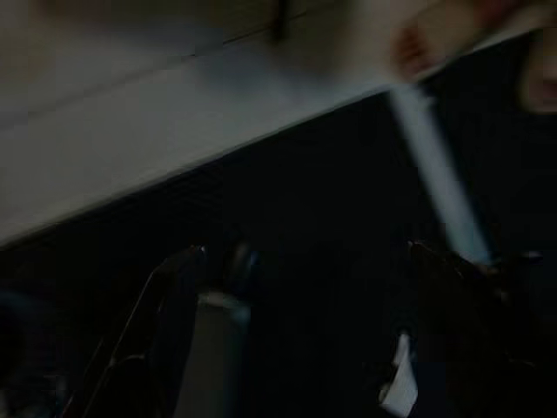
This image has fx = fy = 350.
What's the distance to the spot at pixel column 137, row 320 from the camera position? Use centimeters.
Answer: 7
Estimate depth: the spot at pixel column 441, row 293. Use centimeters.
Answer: 9
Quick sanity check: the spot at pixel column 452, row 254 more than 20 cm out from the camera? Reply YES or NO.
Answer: NO
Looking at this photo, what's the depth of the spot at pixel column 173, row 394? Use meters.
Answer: 0.08
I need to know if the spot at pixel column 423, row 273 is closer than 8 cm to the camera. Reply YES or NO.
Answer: NO
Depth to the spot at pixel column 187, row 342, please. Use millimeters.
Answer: 93
